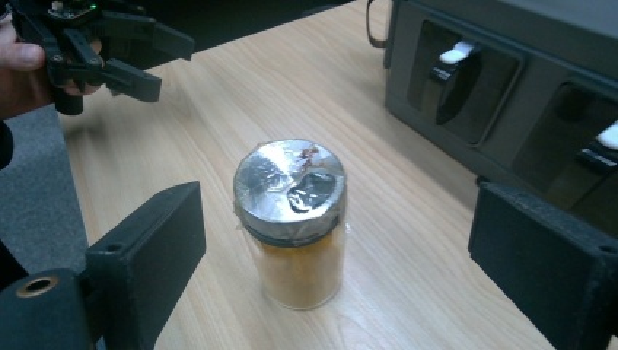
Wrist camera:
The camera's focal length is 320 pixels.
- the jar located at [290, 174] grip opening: 5.2 centimetres
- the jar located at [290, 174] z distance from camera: 15.9 centimetres
